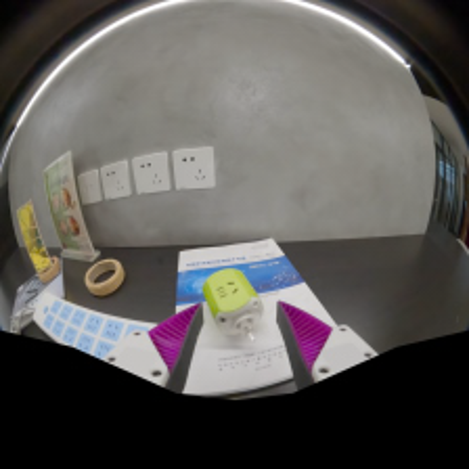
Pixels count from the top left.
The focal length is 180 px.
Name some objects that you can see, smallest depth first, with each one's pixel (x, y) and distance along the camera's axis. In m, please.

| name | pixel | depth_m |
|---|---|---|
| blue and white booklet | [218, 365] | 0.169 |
| green power socket adapter | [233, 302] | 0.181 |
| tan tape roll | [107, 264] | 0.344 |
| white wall socket | [88, 183] | 0.355 |
| white wall socket | [116, 176] | 0.356 |
| white wall socket | [151, 172] | 0.360 |
| white wall socket | [193, 168] | 0.362 |

